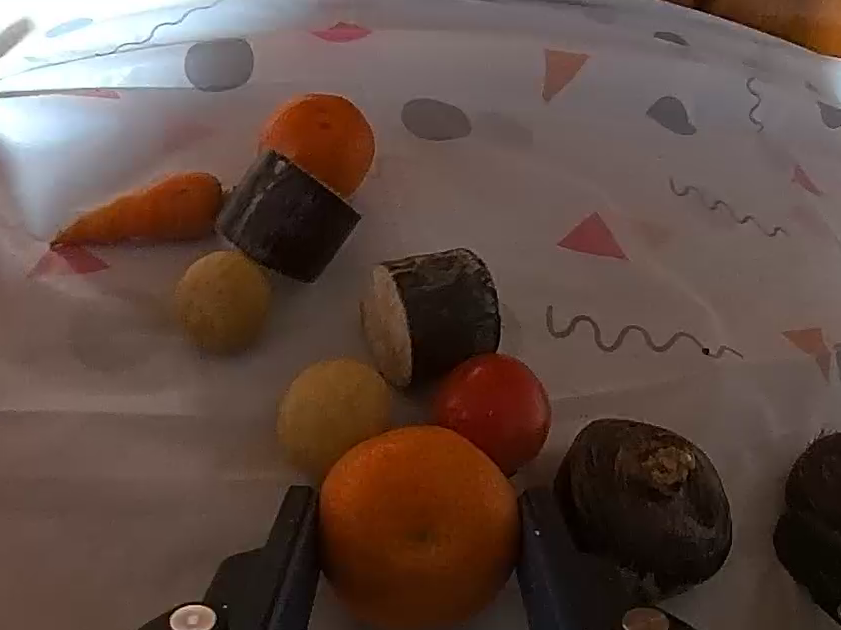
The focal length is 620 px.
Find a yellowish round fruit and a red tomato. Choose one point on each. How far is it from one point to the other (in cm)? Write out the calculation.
Yellowish round fruit: at (332, 413), depth ≈ 13.5 cm
Red tomato: at (491, 409), depth ≈ 13.9 cm
Offset in the image plane ≈ 3.5 cm
Depth offset = 13.9 - 13.5 = 0.4 cm
Total distance = √(offset in the image plane² + depth offset²) = √(3.5² + 0.4²) = 3.5 cm
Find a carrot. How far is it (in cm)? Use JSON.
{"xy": [145, 211], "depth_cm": 17.5}
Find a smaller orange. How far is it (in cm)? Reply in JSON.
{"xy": [320, 139], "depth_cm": 18.8}
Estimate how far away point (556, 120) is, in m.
0.273
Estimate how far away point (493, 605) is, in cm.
12.6
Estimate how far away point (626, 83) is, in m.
0.287
